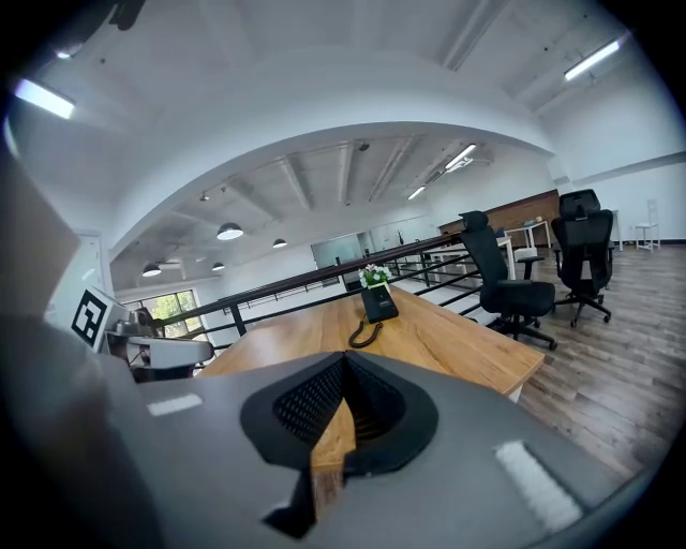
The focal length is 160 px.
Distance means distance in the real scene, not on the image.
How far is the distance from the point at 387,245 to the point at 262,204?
17.036 ft

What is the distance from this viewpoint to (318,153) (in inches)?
136.21

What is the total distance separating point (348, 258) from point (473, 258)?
604.7cm

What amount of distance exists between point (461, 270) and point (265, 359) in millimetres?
3530

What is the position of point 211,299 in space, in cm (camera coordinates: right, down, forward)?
(-603.7, 126.2, 605.1)

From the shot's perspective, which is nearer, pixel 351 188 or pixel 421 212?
pixel 351 188

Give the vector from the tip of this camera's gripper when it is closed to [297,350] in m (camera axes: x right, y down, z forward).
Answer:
(-0.169, 0.234, 0.441)

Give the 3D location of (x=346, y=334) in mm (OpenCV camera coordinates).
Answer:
(5, 235, 587)

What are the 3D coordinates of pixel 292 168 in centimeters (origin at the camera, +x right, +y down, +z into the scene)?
(-136.9, -264.1, 364.4)

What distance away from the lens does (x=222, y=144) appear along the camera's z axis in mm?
1073

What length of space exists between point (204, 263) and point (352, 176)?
22.649 feet

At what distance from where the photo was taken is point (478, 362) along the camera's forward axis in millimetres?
252

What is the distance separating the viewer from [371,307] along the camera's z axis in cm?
65.6

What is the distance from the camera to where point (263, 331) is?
838mm

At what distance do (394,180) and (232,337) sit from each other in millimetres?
8378

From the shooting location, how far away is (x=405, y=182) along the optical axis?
18.319 ft

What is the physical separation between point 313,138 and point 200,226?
17.031 feet

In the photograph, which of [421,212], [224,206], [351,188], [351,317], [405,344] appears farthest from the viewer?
[421,212]

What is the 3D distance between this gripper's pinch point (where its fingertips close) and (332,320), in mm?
694

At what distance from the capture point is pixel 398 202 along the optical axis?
673.2 centimetres

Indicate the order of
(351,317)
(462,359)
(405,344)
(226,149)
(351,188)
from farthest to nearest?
(351,188) > (226,149) > (351,317) > (405,344) > (462,359)

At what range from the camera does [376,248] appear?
272.94 inches

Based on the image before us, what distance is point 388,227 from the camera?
6878 mm

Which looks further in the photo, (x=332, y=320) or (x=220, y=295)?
(x=220, y=295)

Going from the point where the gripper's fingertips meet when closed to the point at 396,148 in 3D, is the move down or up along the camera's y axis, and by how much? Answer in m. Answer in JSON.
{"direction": "up", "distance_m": 3.314}

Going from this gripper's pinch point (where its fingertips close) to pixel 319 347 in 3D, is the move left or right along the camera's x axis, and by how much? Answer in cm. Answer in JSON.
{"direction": "left", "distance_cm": 8.2}

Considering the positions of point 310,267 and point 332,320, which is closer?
point 332,320
